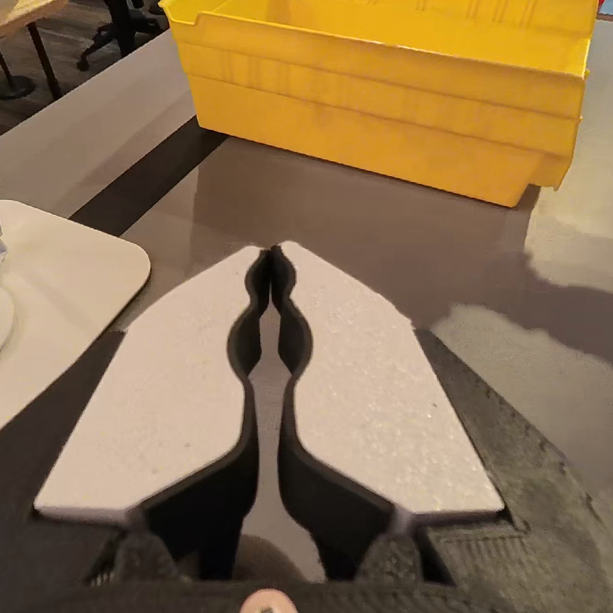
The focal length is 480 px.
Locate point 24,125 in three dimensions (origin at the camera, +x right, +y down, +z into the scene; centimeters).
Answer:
(-26.3, -17.0, 41.8)

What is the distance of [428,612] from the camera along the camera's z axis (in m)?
0.05

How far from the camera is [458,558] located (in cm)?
6.1

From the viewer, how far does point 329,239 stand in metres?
0.33

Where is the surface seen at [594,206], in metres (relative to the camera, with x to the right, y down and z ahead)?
(0.205, -0.075, 0.360)

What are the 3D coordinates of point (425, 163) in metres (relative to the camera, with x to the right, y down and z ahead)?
(0.084, -0.106, 0.351)

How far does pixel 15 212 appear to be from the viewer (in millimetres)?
338

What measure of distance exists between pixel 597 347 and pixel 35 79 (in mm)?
3372

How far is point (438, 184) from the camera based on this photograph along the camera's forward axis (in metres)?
0.36

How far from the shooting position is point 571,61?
16.37 inches

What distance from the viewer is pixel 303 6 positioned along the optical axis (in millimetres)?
482

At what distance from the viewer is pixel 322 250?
32.6 cm

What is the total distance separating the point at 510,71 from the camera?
10.86 inches
